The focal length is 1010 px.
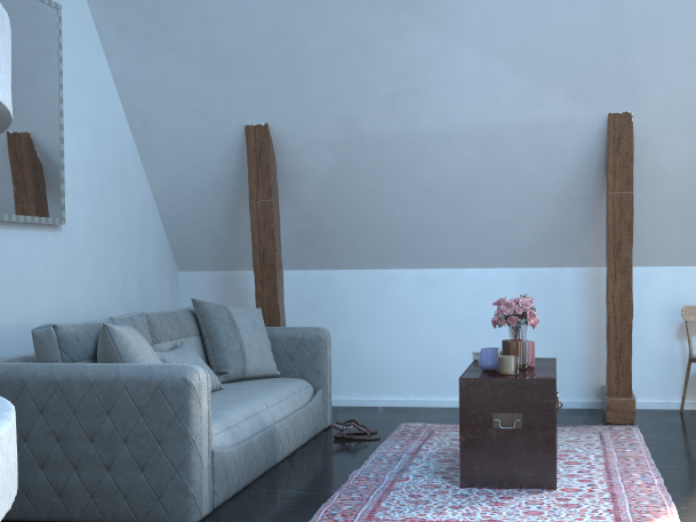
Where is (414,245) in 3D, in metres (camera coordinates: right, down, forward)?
(0.45, -0.11, 6.81)

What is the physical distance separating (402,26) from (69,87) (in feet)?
6.20

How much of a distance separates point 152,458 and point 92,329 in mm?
891

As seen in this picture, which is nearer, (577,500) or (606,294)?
(577,500)

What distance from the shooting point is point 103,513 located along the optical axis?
13.0 ft

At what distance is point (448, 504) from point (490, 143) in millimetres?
2703

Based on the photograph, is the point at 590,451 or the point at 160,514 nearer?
the point at 160,514

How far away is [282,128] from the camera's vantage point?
635 centimetres

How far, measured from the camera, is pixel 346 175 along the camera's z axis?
21.4 feet

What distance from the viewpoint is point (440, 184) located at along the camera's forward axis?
6.45m

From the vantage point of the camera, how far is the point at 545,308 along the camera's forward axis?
6768 mm

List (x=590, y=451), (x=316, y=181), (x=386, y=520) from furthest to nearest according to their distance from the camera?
1. (x=316, y=181)
2. (x=590, y=451)
3. (x=386, y=520)

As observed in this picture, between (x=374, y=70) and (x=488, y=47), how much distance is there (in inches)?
27.0

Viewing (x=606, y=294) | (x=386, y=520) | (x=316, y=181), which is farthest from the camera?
(x=316, y=181)

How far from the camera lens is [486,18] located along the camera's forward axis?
5648 millimetres

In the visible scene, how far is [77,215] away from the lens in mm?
5819

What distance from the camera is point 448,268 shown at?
6.91m

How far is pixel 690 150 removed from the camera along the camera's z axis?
6.00 metres

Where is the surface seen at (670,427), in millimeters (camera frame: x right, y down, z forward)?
(1909, 989, 5886)

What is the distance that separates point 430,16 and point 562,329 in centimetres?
233

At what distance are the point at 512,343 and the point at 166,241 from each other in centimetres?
315

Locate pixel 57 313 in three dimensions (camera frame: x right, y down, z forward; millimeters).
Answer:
(-1563, 285, 5579)

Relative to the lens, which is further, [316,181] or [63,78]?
[316,181]
